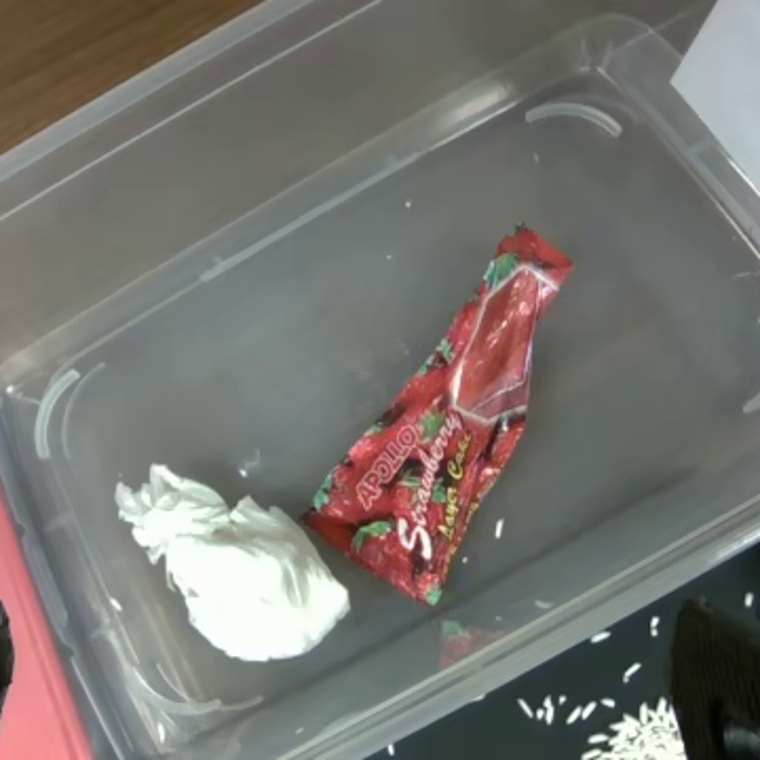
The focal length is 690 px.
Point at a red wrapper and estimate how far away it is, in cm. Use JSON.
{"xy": [402, 492], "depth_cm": 24.5}
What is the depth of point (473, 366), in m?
0.245
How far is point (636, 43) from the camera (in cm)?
27.8
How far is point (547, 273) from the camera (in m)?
0.250
